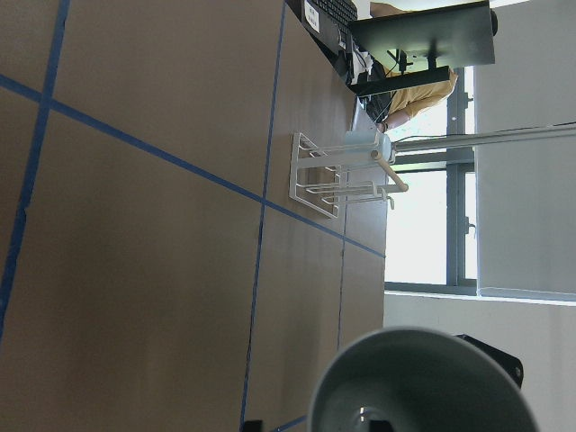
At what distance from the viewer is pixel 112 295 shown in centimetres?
45.1

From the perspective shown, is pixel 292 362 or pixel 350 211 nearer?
pixel 292 362

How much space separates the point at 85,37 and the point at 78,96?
0.063 m

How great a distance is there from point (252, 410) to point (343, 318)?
429mm

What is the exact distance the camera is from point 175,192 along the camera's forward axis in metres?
0.539

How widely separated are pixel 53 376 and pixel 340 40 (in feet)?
3.632

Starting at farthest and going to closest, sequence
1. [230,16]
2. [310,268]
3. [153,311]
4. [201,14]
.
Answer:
[310,268], [230,16], [201,14], [153,311]

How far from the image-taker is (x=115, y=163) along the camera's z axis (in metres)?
0.457

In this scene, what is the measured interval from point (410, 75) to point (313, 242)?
2.075ft

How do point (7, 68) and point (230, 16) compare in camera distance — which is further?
point (230, 16)

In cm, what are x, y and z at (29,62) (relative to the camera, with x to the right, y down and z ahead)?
(-23.4, -14.1, 37.5)

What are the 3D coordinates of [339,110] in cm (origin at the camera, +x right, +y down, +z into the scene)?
(13.0, -27.4, 106.0)

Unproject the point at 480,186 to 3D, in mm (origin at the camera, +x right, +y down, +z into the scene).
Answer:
(1133, -188, 2476)

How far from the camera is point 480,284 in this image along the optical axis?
7.866ft

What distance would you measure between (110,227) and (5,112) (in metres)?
0.146

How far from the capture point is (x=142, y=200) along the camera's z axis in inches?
19.27

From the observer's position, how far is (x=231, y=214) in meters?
0.646

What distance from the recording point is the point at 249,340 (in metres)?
0.685

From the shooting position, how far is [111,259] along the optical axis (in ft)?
1.477

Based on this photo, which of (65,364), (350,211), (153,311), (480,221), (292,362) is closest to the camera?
(65,364)

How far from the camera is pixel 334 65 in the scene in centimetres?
119.3

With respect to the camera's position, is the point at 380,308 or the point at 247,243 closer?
the point at 247,243

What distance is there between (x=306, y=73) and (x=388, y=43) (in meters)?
0.369
